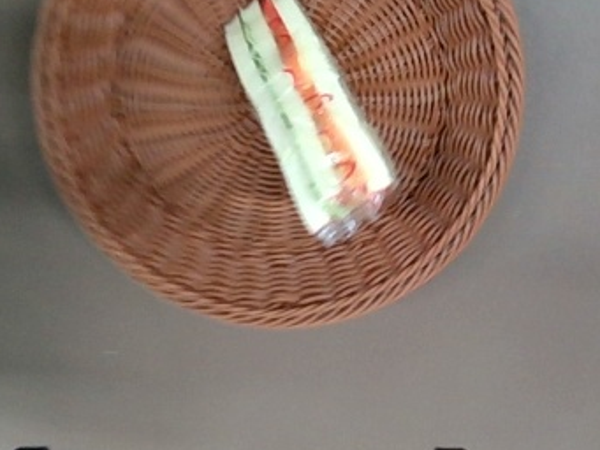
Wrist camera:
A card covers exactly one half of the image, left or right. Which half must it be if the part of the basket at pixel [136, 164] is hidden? Left
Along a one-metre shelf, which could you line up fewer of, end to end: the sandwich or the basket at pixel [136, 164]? The basket
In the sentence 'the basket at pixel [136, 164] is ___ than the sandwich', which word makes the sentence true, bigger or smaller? Bigger
